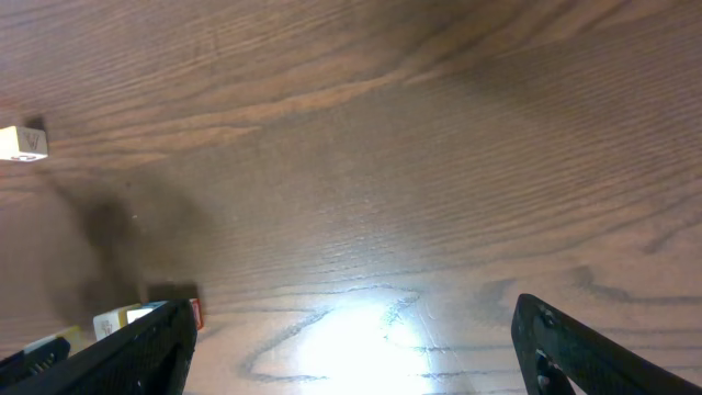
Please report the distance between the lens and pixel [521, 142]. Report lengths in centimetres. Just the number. 29.1
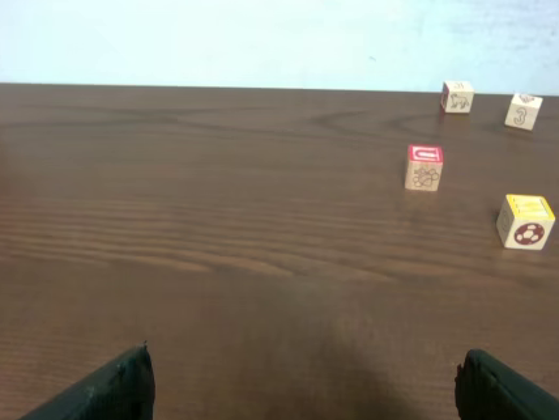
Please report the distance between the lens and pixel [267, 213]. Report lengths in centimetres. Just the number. 36.4
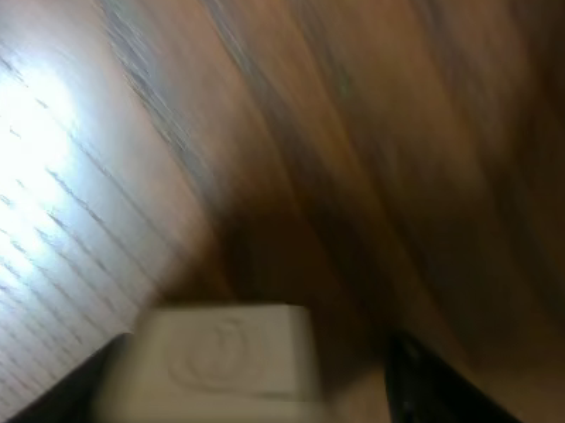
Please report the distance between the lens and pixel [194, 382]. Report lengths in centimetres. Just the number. 7.3
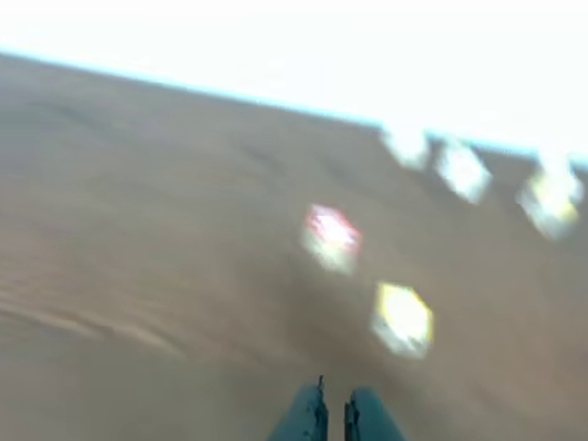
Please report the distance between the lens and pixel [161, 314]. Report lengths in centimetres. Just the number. 41.5
